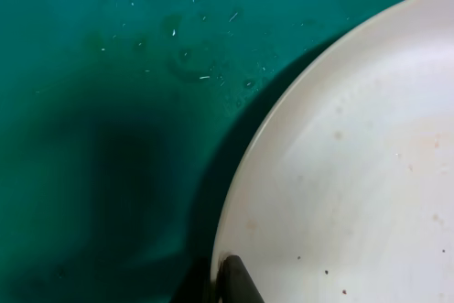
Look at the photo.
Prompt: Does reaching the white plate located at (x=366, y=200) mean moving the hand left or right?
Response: right

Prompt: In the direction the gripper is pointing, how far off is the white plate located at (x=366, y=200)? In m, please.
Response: 0.018

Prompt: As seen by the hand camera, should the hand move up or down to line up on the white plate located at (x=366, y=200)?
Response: up

